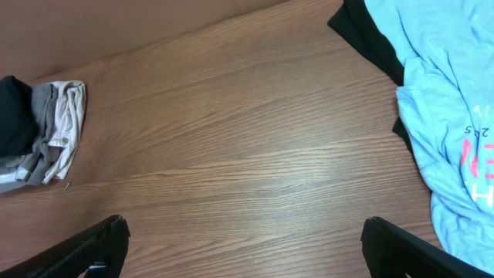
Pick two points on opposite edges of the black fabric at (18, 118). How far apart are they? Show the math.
True size ≈ 18.8 cm
Edges: (18, 80), (18, 154)
Apparent size = 154 − 80 = 74 px
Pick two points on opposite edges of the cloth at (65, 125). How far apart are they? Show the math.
True size ≈ 26.7 cm
Edges: (61, 178), (69, 81)
Apparent size = √((69 − 61)² + (178 − 81)²) = 97 px
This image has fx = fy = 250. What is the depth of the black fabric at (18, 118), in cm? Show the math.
Distance from the camera = focal length × true size / apparent size = 250 × 18.8 / 74 = 63.5 cm
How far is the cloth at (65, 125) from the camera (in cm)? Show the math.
Distance from the camera = focal length × true size / apparent size = 250 × 26.7 / 97 = 68.8 cm
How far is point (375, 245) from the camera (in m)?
0.086
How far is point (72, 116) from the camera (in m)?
0.675
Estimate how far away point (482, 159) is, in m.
0.400
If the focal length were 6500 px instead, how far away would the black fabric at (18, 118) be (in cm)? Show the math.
Distance from the camera = focal length × true size / apparent size = 6500 × 18.8 / 74 = 1651.4 cm
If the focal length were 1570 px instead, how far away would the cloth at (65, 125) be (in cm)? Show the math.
Distance from the camera = focal length × true size / apparent size = 1570 × 26.7 / 97 = 432.2 cm
